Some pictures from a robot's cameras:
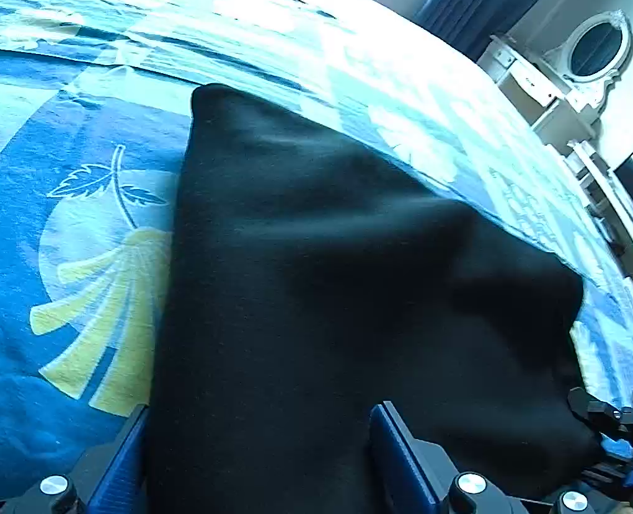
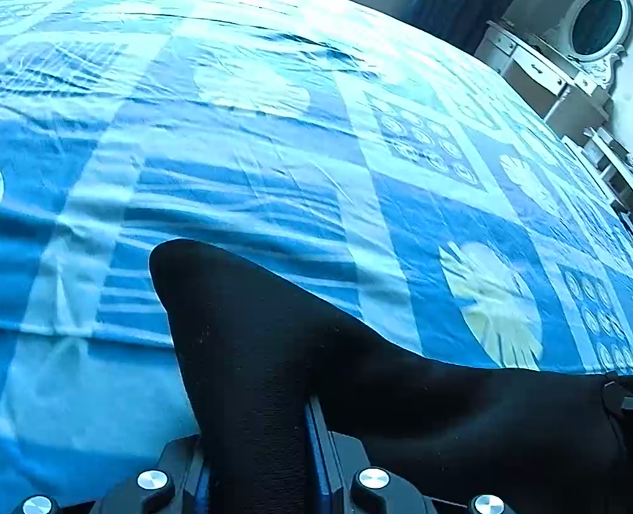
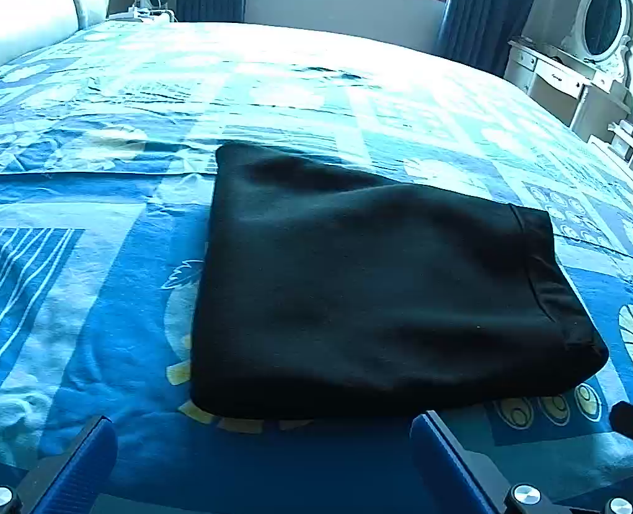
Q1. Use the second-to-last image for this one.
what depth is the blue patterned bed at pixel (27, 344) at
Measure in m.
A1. It's about 0.138 metres away.

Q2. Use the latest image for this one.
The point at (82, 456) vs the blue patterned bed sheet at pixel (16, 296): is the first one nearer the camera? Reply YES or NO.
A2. YES.

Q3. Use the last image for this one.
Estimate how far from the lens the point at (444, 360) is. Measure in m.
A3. The depth is 0.201 metres.

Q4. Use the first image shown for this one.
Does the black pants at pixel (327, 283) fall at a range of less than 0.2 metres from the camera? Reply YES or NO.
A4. YES.

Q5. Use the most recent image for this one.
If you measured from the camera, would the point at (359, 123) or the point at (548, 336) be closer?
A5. The point at (548, 336), it seems.

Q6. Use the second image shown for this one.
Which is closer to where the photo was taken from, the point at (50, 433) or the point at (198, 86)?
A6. That's the point at (50, 433).

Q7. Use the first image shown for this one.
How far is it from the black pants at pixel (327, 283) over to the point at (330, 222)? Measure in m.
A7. Around 0.033 metres.

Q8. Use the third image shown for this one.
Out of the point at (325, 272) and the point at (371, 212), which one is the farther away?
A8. the point at (371, 212)

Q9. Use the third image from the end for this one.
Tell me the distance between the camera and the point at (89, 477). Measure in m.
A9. Close to 0.064 metres.

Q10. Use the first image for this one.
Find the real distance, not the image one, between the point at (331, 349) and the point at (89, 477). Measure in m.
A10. Around 0.097 metres.

